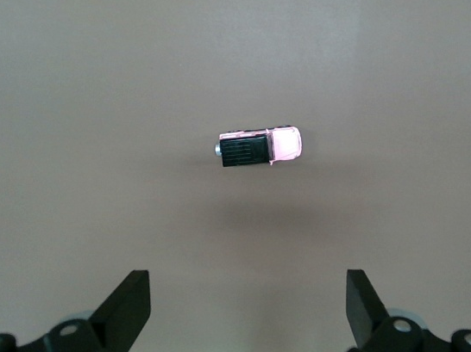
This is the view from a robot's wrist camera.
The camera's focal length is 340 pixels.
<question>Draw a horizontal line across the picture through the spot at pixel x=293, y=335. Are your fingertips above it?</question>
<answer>yes</answer>
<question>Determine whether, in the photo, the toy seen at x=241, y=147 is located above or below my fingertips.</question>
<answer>above</answer>
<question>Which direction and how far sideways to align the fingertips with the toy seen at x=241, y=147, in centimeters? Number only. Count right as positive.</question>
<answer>-3.2</answer>
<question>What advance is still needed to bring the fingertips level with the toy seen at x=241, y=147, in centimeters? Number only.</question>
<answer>33.4</answer>
